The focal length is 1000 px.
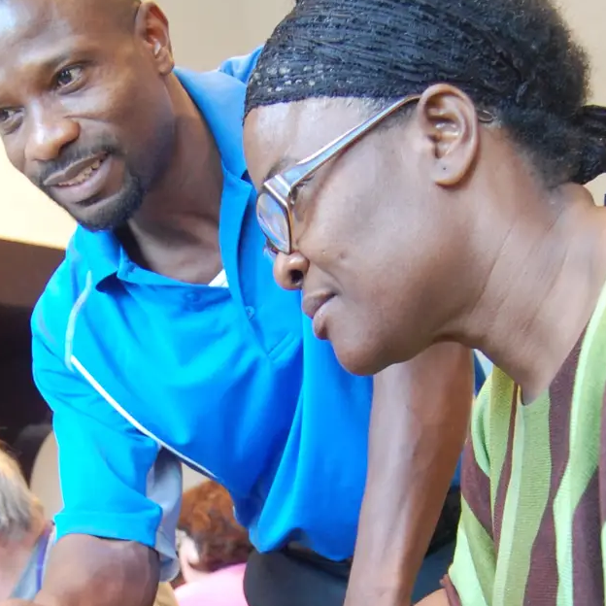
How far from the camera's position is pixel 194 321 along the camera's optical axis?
3.56 ft

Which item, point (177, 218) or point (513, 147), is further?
point (177, 218)

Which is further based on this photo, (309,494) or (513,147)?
(309,494)

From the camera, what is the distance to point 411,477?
906 millimetres

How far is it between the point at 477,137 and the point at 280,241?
15 centimetres

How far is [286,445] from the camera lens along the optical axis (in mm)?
1047

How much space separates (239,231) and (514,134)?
0.49m

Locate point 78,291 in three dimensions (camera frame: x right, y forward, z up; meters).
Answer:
(-0.26, 1.14, 0.01)

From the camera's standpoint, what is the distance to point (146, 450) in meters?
1.12

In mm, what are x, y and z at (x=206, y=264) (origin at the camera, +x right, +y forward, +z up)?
(-109, 1119, 43)

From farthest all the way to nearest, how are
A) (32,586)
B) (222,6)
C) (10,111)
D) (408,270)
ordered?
(222,6), (32,586), (10,111), (408,270)

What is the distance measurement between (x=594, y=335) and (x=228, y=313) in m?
0.57

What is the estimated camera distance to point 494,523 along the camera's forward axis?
727 millimetres

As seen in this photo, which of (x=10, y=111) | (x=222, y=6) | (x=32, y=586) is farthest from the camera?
(x=222, y=6)

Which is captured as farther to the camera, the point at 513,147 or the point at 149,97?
the point at 149,97

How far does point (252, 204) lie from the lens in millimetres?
1075

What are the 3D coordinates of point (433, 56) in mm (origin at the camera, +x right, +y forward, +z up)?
(80, 609, 151)

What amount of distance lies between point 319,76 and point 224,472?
592 mm

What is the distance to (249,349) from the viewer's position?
1.06m

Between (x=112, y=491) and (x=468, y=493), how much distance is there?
1.48ft

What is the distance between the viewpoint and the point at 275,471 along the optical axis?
1106mm

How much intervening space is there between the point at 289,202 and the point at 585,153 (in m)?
0.20

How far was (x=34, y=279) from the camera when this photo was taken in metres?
2.10
